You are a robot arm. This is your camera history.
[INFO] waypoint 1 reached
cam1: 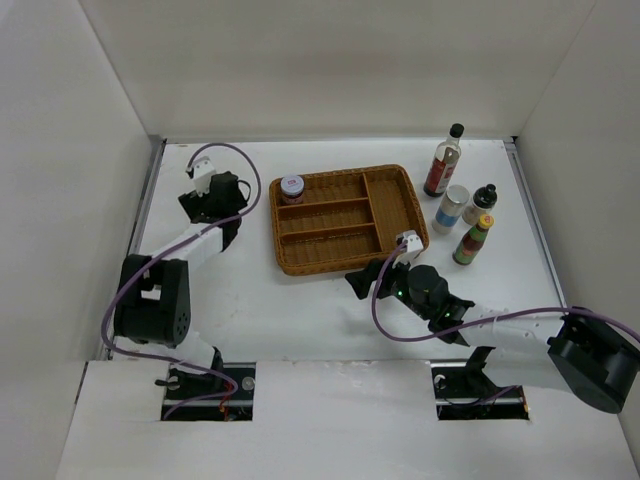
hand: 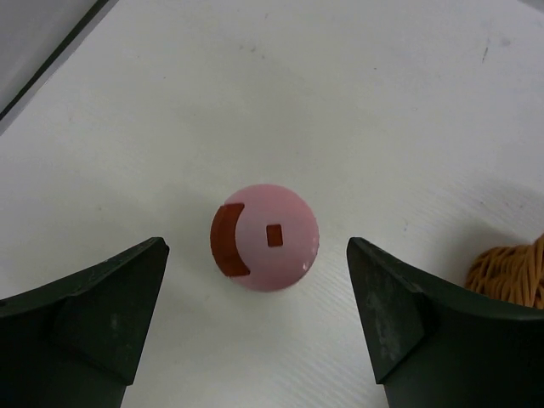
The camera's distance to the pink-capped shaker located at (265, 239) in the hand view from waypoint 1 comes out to 5.4 inches.
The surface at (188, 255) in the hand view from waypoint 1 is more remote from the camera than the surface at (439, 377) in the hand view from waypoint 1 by 6.7 inches.
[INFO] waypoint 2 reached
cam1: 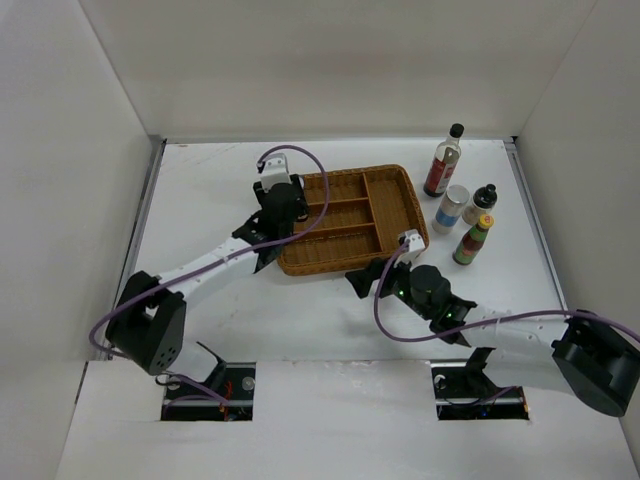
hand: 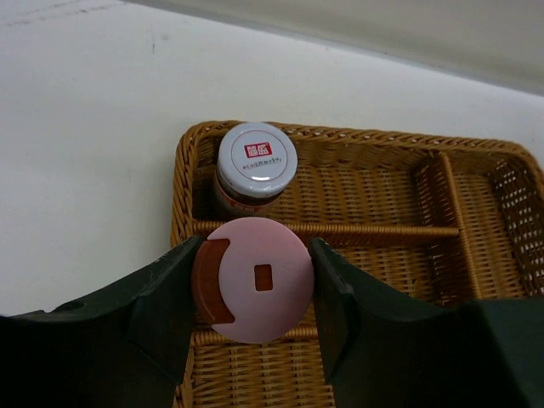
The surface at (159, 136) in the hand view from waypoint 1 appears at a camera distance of 10.3 inches.
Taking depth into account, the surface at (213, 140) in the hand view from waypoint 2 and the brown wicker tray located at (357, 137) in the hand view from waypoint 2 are 5.7 inches apart.
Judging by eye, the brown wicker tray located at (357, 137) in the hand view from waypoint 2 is 13.2 inches from the camera.
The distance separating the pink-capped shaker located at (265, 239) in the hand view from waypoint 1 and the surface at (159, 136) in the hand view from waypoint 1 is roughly 6.4 inches.
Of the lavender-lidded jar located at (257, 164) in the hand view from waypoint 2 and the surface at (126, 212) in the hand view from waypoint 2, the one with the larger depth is the surface at (126, 212) in the hand view from waypoint 2.
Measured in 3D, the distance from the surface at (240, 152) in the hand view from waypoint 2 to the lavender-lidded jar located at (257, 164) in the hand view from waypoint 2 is 0.6 inches.
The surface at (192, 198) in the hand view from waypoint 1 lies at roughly 9.9 inches from the camera.
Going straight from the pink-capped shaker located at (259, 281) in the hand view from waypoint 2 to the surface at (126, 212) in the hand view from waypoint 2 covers 9.5 inches.
